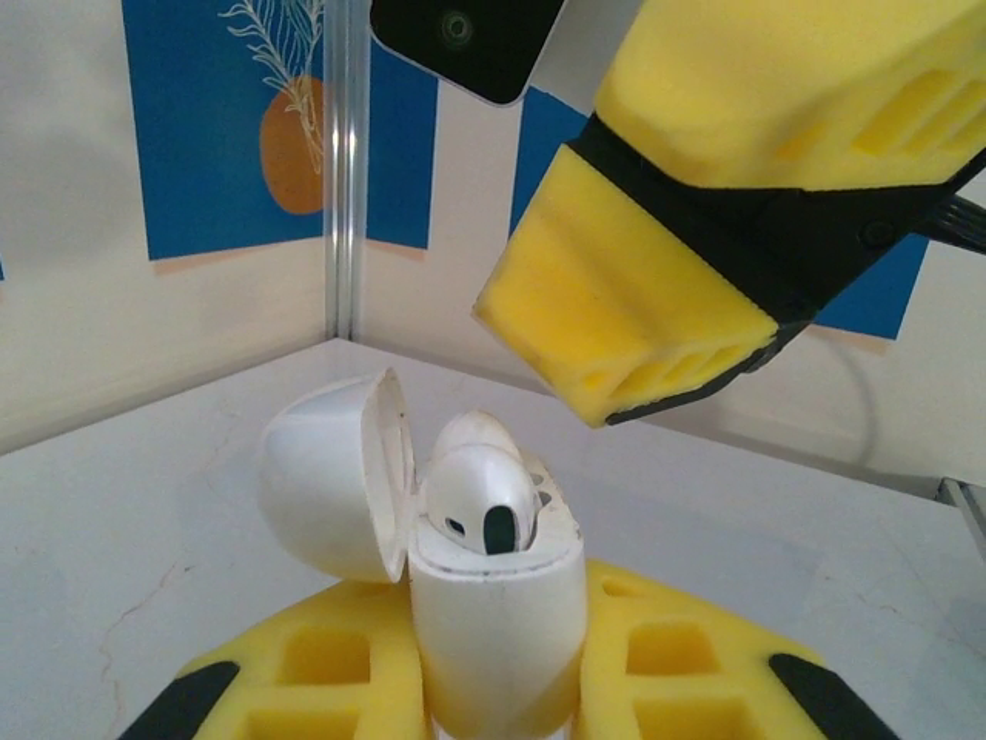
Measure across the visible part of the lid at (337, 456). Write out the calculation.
Real span ≈ 2.2 cm
Edges: (337, 384), (337, 575)
Span in the image = 575 − 384 = 191 px
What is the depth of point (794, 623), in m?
0.379
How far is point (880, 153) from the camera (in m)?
0.068
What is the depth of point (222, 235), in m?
0.653
